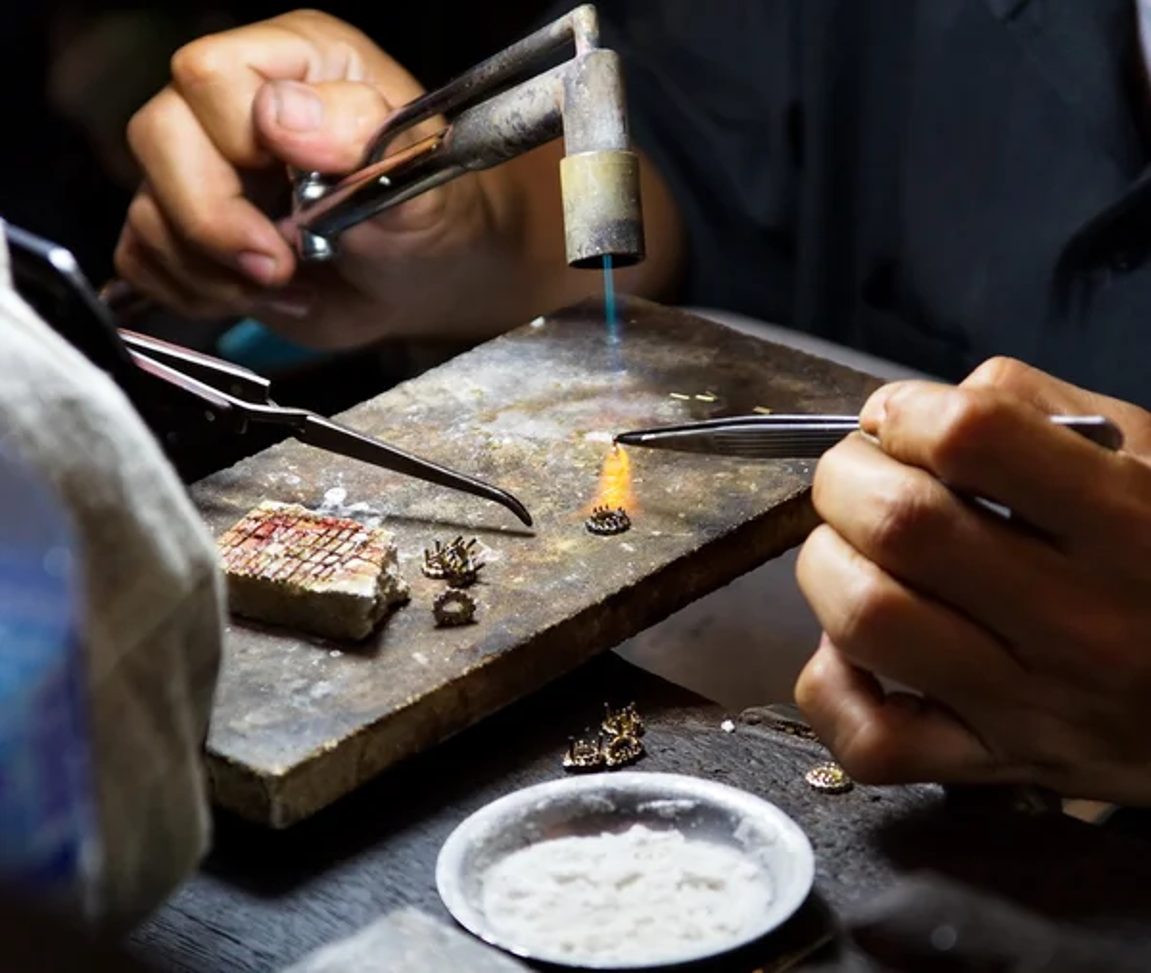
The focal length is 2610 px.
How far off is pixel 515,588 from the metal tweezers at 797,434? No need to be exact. Roughly 10 cm.
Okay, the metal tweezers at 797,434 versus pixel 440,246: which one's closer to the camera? The metal tweezers at 797,434.
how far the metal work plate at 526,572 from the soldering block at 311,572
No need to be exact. roughly 7 cm
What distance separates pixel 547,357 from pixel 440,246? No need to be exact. Around 16 cm, point to point.
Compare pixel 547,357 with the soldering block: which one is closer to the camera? That would be the soldering block.
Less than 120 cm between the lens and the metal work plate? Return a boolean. true
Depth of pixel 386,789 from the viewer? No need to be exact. I'd say 74 cm.
